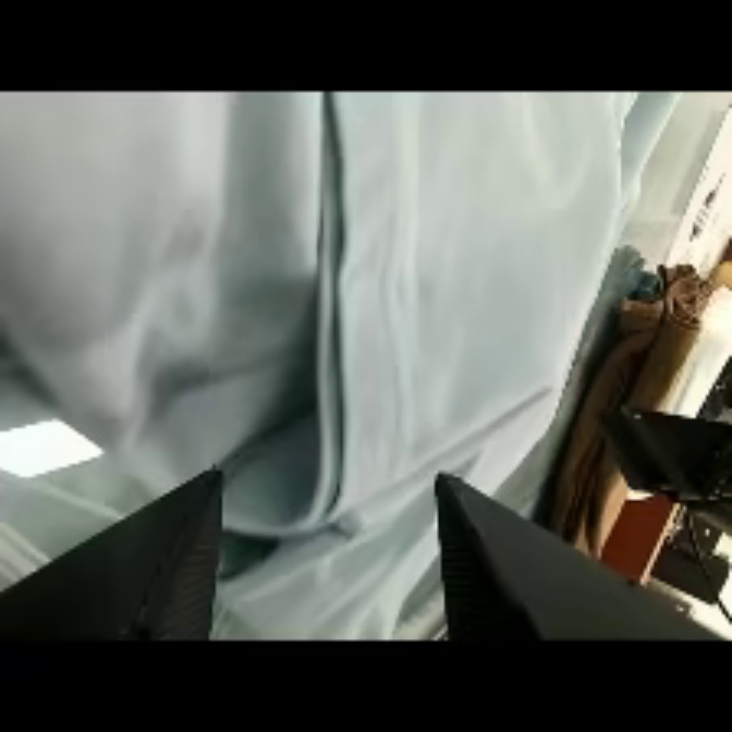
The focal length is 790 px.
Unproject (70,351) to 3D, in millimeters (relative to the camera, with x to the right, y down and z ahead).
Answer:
(-60, -6, 173)

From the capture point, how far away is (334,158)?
0.722ft

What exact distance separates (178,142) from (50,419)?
0.07m

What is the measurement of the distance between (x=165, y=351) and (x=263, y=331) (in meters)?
0.04

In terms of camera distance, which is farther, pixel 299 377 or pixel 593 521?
pixel 593 521

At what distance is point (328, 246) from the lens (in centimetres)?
23.4

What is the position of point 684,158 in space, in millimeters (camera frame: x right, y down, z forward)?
(288, -185, 658)

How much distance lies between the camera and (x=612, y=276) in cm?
60.4

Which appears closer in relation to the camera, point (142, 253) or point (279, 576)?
point (142, 253)

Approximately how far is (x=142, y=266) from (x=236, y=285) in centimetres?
3.6

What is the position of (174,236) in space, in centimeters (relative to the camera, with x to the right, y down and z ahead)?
(-4.0, -3.4, 18.6)

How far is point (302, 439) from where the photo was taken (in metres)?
0.27

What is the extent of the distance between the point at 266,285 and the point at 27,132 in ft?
0.29

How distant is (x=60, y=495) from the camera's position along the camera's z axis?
18.6 cm

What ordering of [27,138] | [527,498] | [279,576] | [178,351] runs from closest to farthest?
[27,138]
[178,351]
[279,576]
[527,498]

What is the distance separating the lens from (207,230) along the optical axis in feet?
0.64

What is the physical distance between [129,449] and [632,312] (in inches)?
21.79

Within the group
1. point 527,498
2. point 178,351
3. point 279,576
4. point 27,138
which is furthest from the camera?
point 527,498

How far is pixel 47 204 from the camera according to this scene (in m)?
0.15

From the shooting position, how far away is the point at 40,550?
18.7cm

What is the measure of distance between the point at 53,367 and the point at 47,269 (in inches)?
0.92

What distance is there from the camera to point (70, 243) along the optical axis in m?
0.16

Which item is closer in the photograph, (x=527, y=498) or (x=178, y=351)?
(x=178, y=351)
